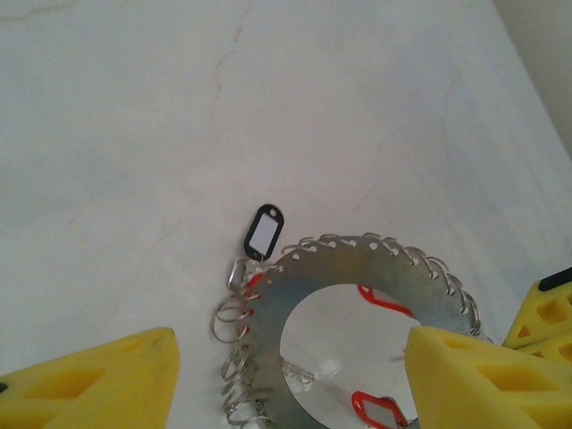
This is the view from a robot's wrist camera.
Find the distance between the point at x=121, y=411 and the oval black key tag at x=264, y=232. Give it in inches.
Roughly 7.5 inches.

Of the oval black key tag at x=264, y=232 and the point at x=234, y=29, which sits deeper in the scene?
The point at x=234, y=29.

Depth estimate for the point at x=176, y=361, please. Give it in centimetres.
Roughly 9.3 centimetres.

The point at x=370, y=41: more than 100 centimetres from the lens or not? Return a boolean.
False

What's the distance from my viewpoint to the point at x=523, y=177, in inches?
Roughly 18.4 inches.

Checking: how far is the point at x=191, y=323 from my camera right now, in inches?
Roughly 8.4 inches.

